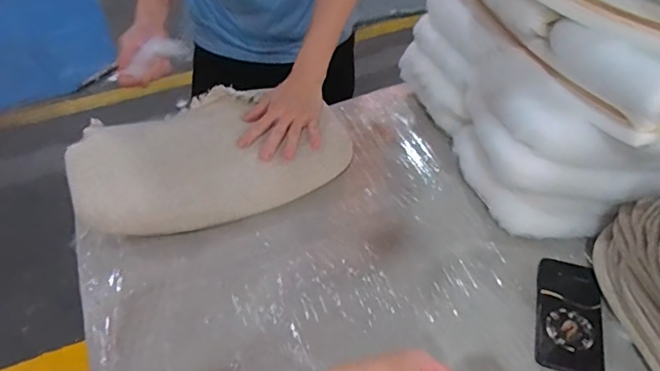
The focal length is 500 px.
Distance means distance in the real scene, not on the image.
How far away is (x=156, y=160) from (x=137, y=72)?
226 mm

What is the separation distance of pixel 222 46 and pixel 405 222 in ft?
1.898

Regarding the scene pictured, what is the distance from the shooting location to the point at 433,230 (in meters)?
0.783

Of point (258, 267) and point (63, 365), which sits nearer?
point (258, 267)

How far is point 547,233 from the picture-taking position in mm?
727

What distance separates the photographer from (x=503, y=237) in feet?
2.467

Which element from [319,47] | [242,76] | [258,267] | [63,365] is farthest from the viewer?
[63,365]

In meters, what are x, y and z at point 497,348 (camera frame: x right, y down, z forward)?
(0.218, 0.212, 0.644)

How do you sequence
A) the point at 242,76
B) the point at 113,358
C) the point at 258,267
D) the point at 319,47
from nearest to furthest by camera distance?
the point at 113,358
the point at 258,267
the point at 319,47
the point at 242,76

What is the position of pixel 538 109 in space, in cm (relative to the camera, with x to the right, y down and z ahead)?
(26.6, -9.7, 63.3)

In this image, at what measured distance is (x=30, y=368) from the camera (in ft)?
4.723

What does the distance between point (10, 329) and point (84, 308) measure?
107.0 centimetres

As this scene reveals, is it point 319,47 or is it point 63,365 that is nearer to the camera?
point 319,47

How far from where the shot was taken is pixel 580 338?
63.9 cm

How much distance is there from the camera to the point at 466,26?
0.784 metres

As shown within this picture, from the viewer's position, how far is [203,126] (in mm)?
838

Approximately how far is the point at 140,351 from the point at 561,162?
1.988ft

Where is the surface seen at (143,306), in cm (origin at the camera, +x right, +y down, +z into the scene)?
(-26.2, 17.0, 69.5)

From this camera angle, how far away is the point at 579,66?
1.966ft

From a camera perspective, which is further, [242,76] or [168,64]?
[242,76]

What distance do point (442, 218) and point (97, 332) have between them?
531 millimetres

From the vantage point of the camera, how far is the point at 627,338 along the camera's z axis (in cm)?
63.5

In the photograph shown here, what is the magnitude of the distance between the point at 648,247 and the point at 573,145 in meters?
0.151
